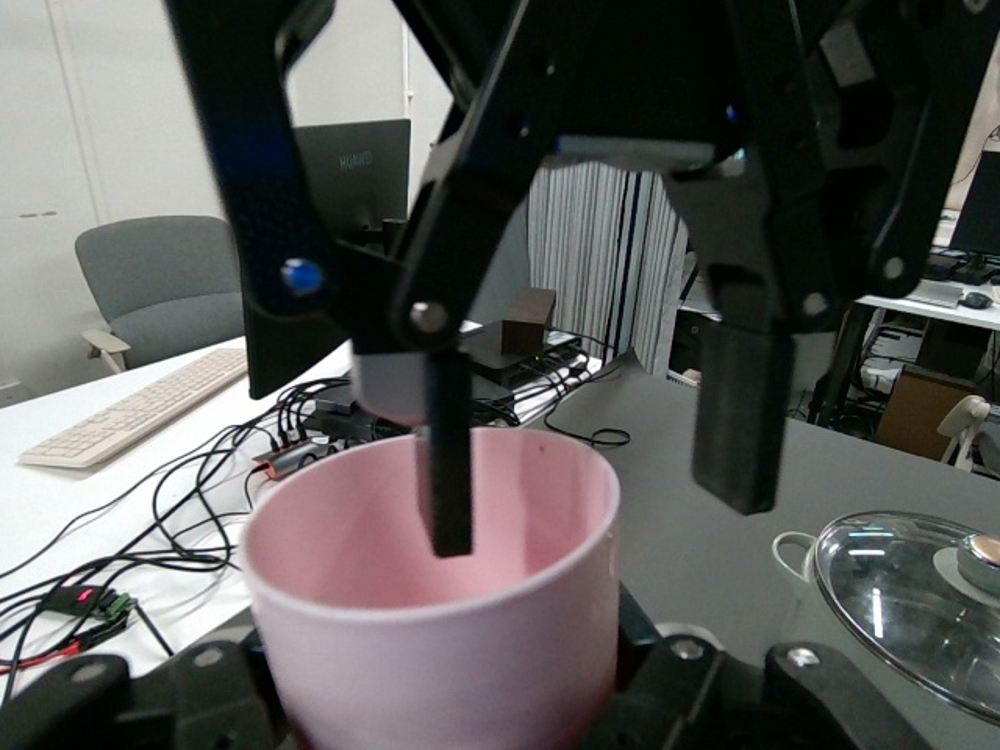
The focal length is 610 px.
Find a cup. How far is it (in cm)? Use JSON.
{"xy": [452, 627], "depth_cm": 8.3}
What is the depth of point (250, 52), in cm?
9.4
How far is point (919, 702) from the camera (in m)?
0.43
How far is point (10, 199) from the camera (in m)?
1.80
